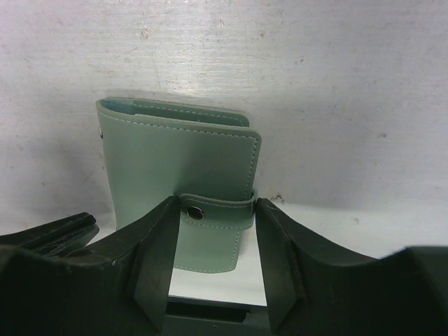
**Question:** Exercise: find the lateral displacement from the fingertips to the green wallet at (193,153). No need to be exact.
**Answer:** Just about 0.01 metres to the left.

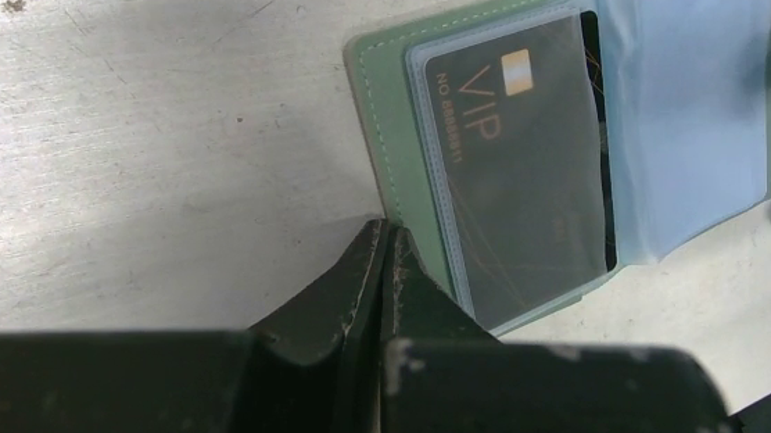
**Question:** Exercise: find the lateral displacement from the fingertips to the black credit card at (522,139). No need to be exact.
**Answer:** Just about 0.04 metres to the right.

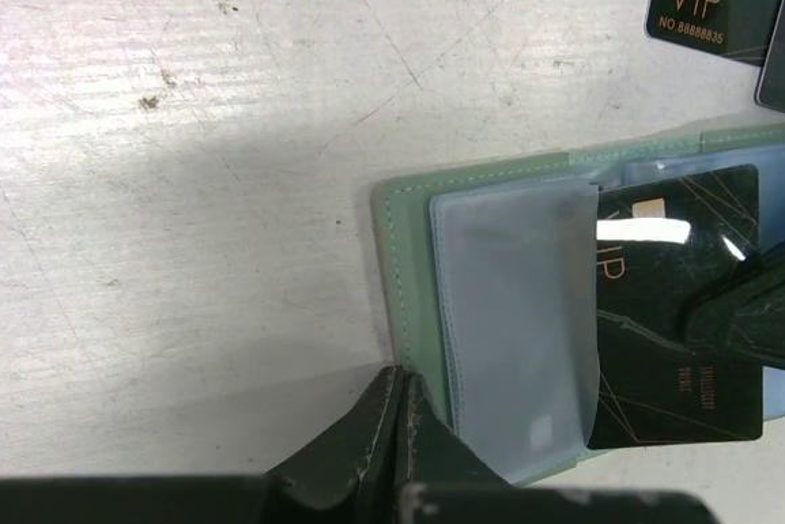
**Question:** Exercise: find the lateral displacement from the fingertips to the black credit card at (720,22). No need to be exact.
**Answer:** Just about 0.09 metres to the right.

